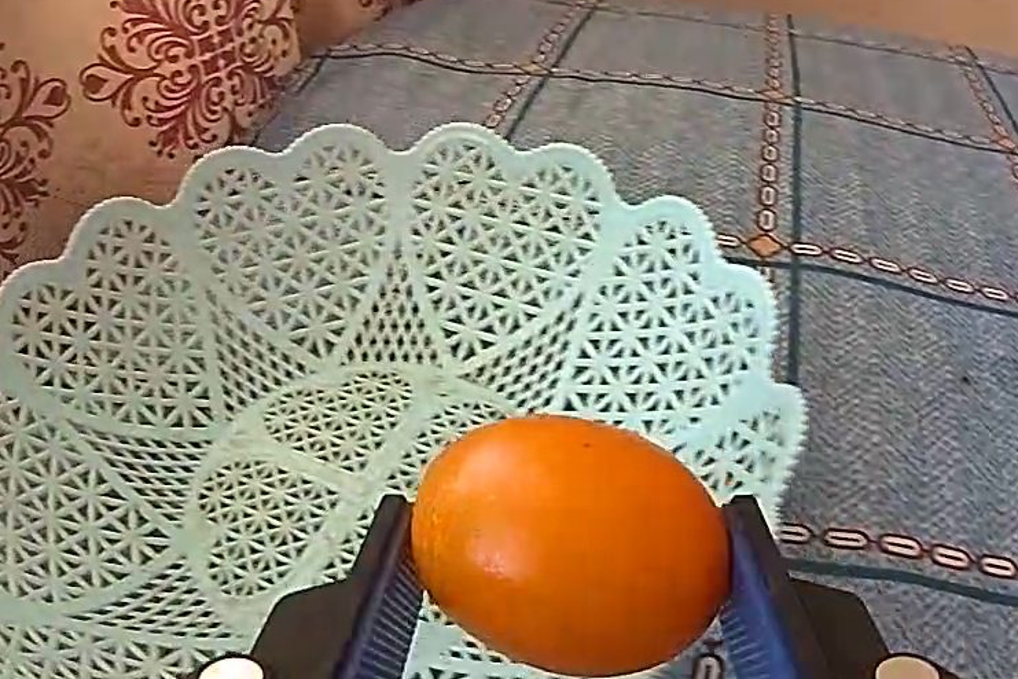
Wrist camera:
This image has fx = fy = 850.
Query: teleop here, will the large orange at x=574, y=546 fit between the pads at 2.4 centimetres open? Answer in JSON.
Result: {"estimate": false}
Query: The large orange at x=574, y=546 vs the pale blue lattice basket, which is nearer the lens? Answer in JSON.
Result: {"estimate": "large orange"}
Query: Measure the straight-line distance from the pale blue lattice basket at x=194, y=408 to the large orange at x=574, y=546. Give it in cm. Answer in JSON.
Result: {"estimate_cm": 17.9}
